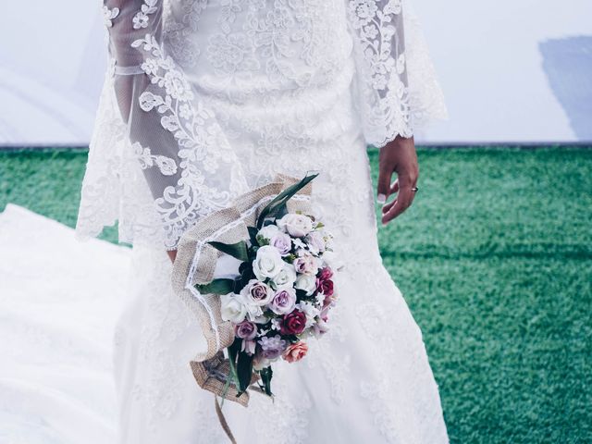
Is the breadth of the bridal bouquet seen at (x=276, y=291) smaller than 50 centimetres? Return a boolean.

True

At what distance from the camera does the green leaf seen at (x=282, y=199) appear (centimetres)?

Around 167.7 centimetres

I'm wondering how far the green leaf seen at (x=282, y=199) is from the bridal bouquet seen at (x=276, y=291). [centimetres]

Around 15.6 centimetres

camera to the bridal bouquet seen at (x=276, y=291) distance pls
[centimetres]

Around 161.2 centimetres

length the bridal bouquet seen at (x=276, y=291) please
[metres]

Around 0.349 metres

